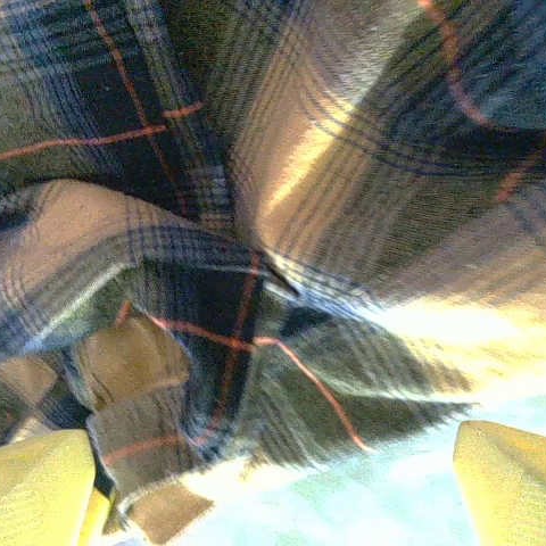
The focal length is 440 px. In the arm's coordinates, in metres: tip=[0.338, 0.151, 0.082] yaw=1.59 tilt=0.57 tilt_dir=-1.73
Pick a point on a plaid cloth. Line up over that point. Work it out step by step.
Plaid cloth: at (358, 199)
Spot straight below the gripper: (361, 345)
Error right in the picture ≈ 0.000 m
Error up in the picture ≈ 0.045 m
Picture right, in the arm's axes = (cos(yaw), sin(yaw)) = (cos(1.59), sin(1.59)) = (-0.019, 1.000)
Picture up, in the arm's axes = (-sin(yaw), cos(yaw)) = (-1.000, -0.019)
Move = error right × picture right + error up × picture up = 0.000 × (-0.019, 1.000) + 0.045 × (-1.000, -0.019) = (-0.045, -0.001) m
Goal = tip + move = (0.338, 0.151) + (-0.045, -0.001) = (0.293, 0.150) m
Distance to move = √((-0.045)² + (-0.001)²) = 0.045 m
Lined up before the move (within 0.02 m)? 0.045 ≥ 0.02, so no
